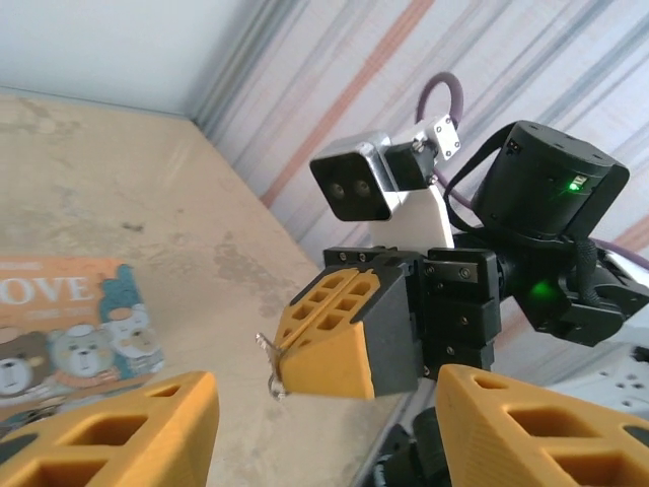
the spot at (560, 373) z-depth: 686 mm
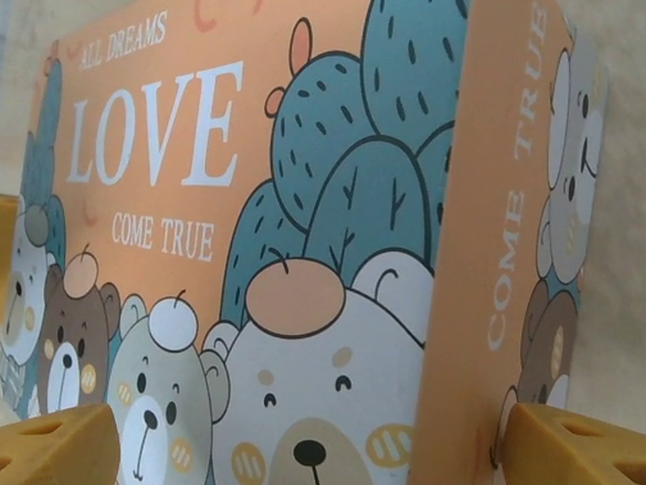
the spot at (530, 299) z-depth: 91 mm
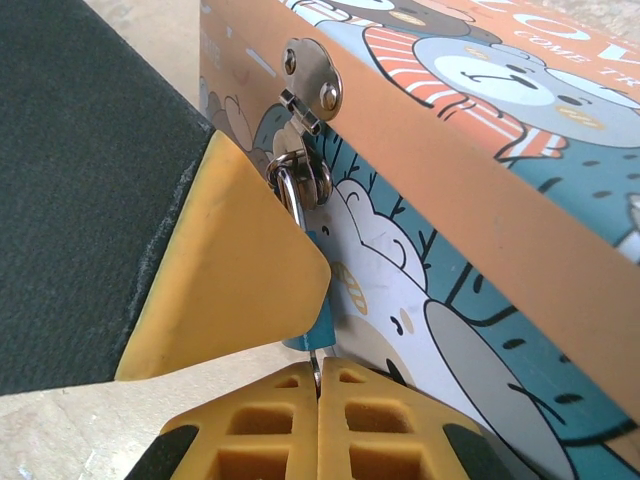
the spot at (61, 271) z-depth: 46 mm
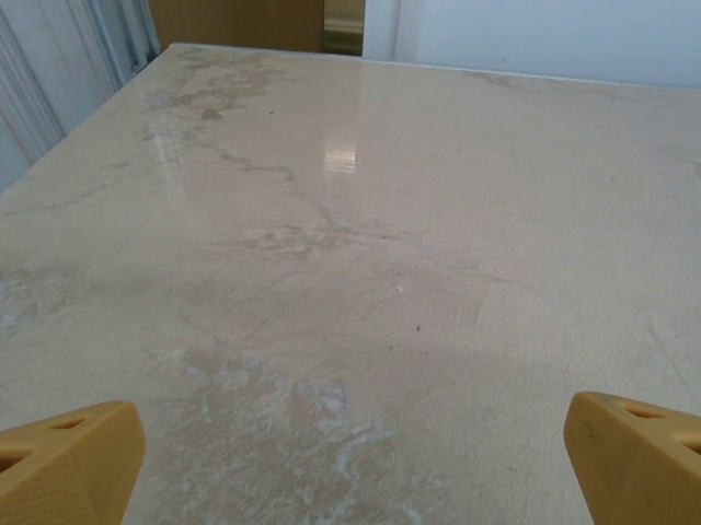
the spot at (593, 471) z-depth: 84 mm
